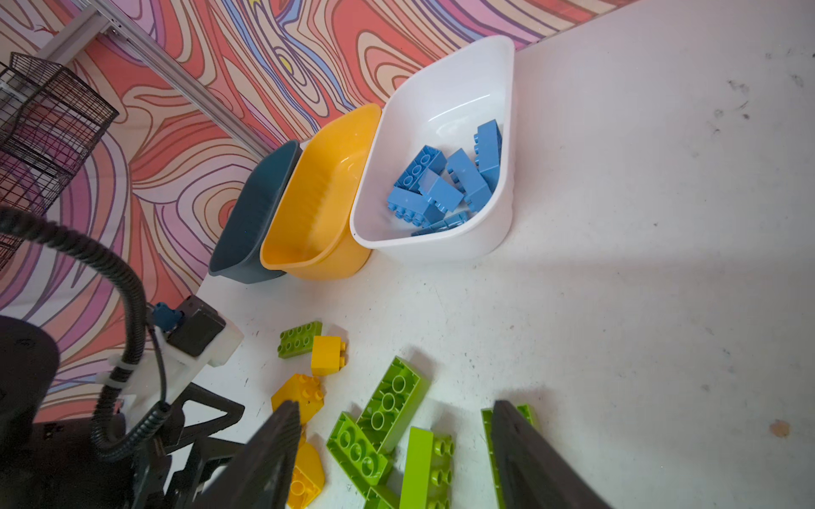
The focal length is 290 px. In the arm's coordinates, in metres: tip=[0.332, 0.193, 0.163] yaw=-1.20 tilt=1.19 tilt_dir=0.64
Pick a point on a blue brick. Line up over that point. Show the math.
Blue brick: pixel (465, 174)
Spot straight below the gripper: (509, 448)
Error right in the image ≈ 0.022 m (as if seen from straight overhead; perspective puts the point's pixel left of the landing spot)
Error up in the image ≈ 0.214 m
Image right, in the arm's axes = (cos(yaw), sin(yaw)) = (cos(-1.20), sin(-1.20)) = (0.362, -0.932)
Image up, in the arm's axes = (-sin(yaw), cos(yaw)) = (0.932, 0.362)
Move = error right × image right + error up × image up = 0.022 × (0.362, -0.932) + 0.214 × (0.932, 0.362) = (0.207, 0.057) m
Goal = tip + move = (0.332, 0.193) + (0.207, 0.057) = (0.539, 0.250) m
Length of the move = √(0.207² + 0.057²) = 0.215 m
Lined up already (within 0.02 m)? 0.215 ≥ 0.02, so no
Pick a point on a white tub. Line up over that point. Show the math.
White tub: pixel (456, 94)
Spot straight below the gripper: (509, 448)
Error right in the image ≈ 0.035 m (as if seen from straight overhead; perspective puts the point's pixel left of the landing spot)
Error up in the image ≈ 0.363 m
Image right, in the arm's axes = (cos(yaw), sin(yaw)) = (cos(-1.20), sin(-1.20)) = (0.362, -0.932)
Image up, in the arm's axes = (-sin(yaw), cos(yaw)) = (0.932, 0.362)
Move = error right × image right + error up × image up = 0.035 × (0.362, -0.932) + 0.363 × (0.932, 0.362) = (0.351, 0.099) m
Goal = tip + move = (0.332, 0.193) + (0.351, 0.099) = (0.683, 0.292) m
Length of the move = √(0.351² + 0.099²) = 0.365 m
Lined up already (within 0.02 m)? 0.365 ≥ 0.02, so no
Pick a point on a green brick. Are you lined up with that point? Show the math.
Green brick: pixel (295, 338)
Spot straight below the gripper: (509, 448)
Error right in the image ≈ -0.231 m
Error up in the image ≈ 0.121 m
Image right, in the arm's axes = (cos(yaw), sin(yaw)) = (cos(-1.20), sin(-1.20)) = (0.362, -0.932)
Image up, in the arm's axes = (-sin(yaw), cos(yaw)) = (0.932, 0.362)
Move = error right × image right + error up × image up = -0.231 × (0.362, -0.932) + 0.121 × (0.932, 0.362) = (0.029, 0.259) m
Goal = tip + move = (0.332, 0.193) + (0.029, 0.259) = (0.361, 0.452) m
Length of the move = √(0.029² + 0.259²) = 0.261 m
Lined up (within 0.02 m)? 0.261 ≥ 0.02, so no
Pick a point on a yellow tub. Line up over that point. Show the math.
Yellow tub: pixel (310, 246)
Spot straight below the gripper: (509, 448)
Error right in the image ≈ -0.237 m
Error up in the image ≈ 0.260 m
Image right, in the arm's axes = (cos(yaw), sin(yaw)) = (cos(-1.20), sin(-1.20)) = (0.362, -0.932)
Image up, in the arm's axes = (-sin(yaw), cos(yaw)) = (0.932, 0.362)
Move = error right × image right + error up × image up = -0.237 × (0.362, -0.932) + 0.260 × (0.932, 0.362) = (0.157, 0.315) m
Goal = tip + move = (0.332, 0.193) + (0.157, 0.315) = (0.489, 0.508) m
Length of the move = √(0.157² + 0.315²) = 0.352 m
Lined up already (within 0.02 m)? 0.352 ≥ 0.02, so no
